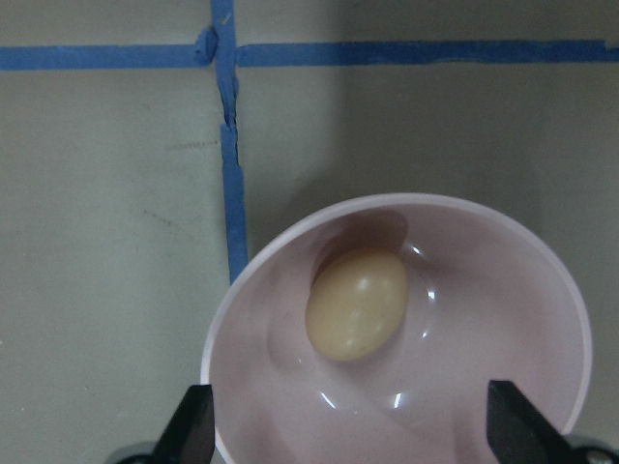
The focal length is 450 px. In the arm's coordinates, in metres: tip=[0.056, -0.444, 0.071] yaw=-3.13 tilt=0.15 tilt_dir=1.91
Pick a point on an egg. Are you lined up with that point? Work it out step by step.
Egg: at (355, 309)
Where the gripper would land: (336, 343)
Offset right in the picture ≈ 0.008 m
Offset up in the picture ≈ 0.015 m
Picture right, in the arm's axes = (cos(yaw), sin(yaw)) = (cos(-3.13), sin(-3.13)) = (-1.000, -0.012)
Picture up, in the arm's axes = (-sin(yaw), cos(yaw)) = (0.012, -1.000)
Move = offset right × picture right + offset up × picture up = 0.008 × (-1.000, -0.012) + 0.015 × (0.012, -1.000) = (-0.008, -0.015) m
New position = tip + move = (0.056, -0.444) + (-0.008, -0.015) = (0.048, -0.459) m
Length of the move = √((-0.008)² + (-0.015)²) = 0.017 m
Lined up (within 0.02 m)? 0.017 < 0.02, so yes
